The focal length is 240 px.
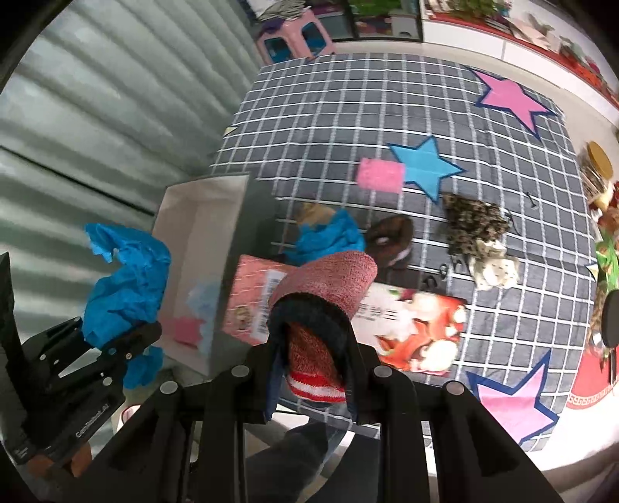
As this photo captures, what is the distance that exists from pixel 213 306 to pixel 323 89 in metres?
0.480

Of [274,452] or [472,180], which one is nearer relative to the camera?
[472,180]

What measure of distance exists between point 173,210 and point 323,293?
16.37 inches

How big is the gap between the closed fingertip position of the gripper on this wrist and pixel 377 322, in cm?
14.0

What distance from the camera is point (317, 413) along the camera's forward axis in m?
0.297

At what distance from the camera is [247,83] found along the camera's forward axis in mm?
1046

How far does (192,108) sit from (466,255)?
3.748 ft

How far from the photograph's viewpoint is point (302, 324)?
0.088 meters

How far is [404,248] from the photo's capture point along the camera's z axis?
25.3 centimetres

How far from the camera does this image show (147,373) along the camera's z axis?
147mm

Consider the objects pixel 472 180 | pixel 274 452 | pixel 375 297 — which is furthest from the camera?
pixel 274 452

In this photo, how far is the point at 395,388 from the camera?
0.064 meters

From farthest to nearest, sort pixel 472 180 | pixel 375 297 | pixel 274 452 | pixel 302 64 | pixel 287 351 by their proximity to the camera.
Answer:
pixel 302 64 → pixel 274 452 → pixel 472 180 → pixel 375 297 → pixel 287 351

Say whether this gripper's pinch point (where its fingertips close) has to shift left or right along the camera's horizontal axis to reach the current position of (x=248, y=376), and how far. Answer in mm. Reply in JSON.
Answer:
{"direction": "left", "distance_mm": 23}

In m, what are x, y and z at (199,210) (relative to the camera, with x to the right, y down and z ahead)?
(-0.231, -0.113, 0.446)

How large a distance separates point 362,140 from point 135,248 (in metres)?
0.375

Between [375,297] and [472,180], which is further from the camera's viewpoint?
[472,180]

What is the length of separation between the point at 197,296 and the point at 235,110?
3.769 ft

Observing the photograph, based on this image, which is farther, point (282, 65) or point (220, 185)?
point (282, 65)

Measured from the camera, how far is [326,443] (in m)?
0.455

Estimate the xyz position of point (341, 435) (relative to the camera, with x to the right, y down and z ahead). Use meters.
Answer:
(0.089, 0.495, 0.562)

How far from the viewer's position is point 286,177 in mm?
397

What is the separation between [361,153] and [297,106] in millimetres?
197

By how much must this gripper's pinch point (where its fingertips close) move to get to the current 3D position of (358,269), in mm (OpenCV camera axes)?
(22, -34, -16)

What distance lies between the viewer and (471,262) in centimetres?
26.0

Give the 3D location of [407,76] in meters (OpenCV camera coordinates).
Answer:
(0.202, -0.397, 0.358)

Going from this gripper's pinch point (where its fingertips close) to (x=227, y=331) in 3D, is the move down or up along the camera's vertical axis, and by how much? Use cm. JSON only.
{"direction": "down", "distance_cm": 2.6}
